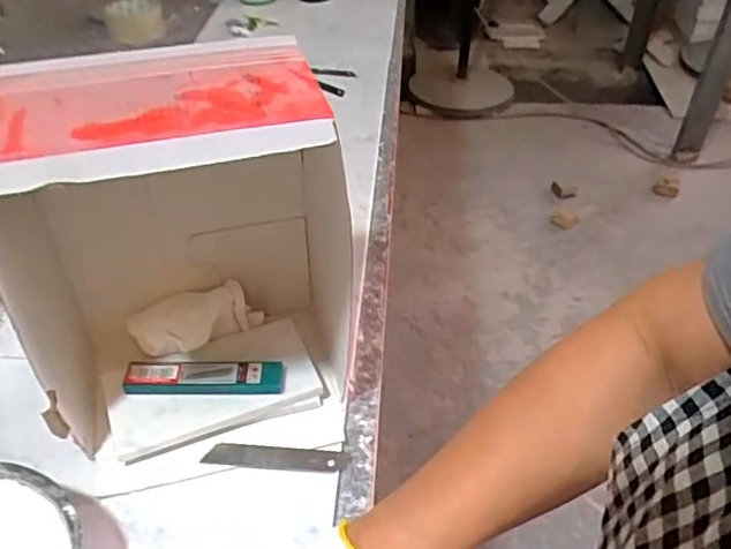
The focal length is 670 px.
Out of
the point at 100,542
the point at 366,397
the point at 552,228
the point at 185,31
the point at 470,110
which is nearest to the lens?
the point at 100,542

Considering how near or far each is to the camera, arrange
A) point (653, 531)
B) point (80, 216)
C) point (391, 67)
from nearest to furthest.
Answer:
point (653, 531), point (80, 216), point (391, 67)

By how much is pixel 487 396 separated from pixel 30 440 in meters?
1.204

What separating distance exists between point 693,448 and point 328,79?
2.717 ft

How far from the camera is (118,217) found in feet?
1.594

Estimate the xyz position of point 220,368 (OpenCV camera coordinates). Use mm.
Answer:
(-108, 70, 499)

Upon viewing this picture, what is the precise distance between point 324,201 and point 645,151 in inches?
89.47

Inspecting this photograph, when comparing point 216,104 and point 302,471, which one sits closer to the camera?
point 216,104

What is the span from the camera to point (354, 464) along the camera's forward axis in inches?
18.97

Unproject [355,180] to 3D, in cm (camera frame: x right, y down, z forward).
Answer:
(-1.1, -10.2, 72.5)

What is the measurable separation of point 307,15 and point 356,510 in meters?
0.995

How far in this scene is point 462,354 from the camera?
1.653 metres

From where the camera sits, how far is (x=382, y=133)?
0.842 meters

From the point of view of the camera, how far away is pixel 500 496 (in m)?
0.330

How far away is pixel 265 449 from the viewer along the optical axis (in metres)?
0.479

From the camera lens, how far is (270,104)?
0.355 m

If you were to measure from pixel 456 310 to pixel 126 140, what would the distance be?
147.3 centimetres

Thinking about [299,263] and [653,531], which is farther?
[299,263]

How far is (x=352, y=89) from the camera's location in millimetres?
939

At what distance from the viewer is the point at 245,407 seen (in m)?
0.483

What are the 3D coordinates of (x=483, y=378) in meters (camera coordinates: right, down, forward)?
(0.283, 0.250, 1.599)

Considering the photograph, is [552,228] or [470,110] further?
[470,110]

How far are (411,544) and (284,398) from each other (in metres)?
0.201
